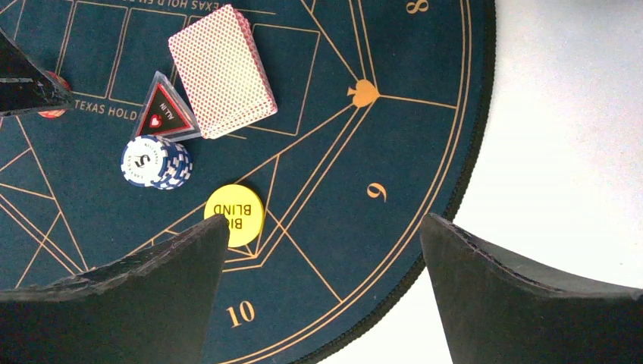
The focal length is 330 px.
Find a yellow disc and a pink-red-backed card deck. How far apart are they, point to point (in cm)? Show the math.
Yellow disc: pixel (233, 201), depth ≈ 26.3 cm
Pink-red-backed card deck: pixel (213, 48), depth ≈ 26.6 cm
Difference in the image plane ≈ 12.6 cm
Depth difference = 26.6 − 26.3 = 0.3 cm
Distance = √(difference in the image plane² + depth difference²) = √(12.6² + 0.3²) = 12.6 cm
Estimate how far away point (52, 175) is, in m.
0.305
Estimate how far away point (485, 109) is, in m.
0.240
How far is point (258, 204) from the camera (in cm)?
26.0
